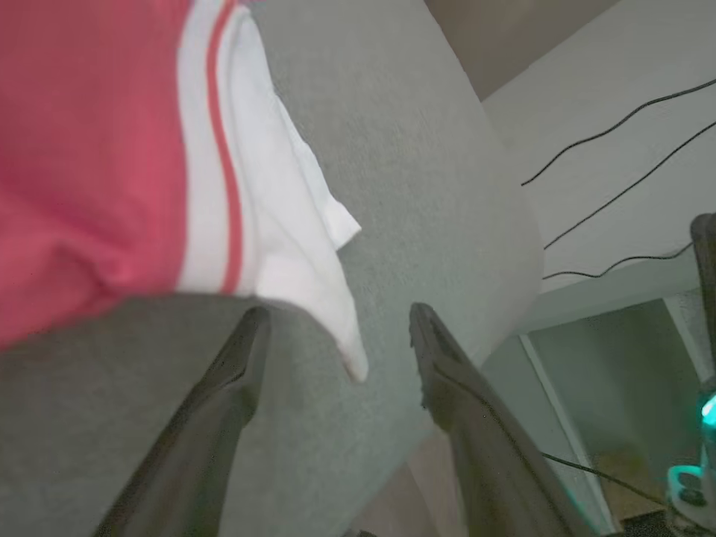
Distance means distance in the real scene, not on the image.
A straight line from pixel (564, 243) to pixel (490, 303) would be 20.7 in long.
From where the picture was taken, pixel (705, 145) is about 23.8 in away.
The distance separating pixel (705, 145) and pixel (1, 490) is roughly 34.5 in.
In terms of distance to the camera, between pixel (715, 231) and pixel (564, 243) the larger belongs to pixel (564, 243).
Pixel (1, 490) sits 3.1 in from the camera.
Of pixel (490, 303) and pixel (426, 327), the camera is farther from pixel (490, 303).
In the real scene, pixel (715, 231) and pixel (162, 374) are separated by 7.1 in, point to point.
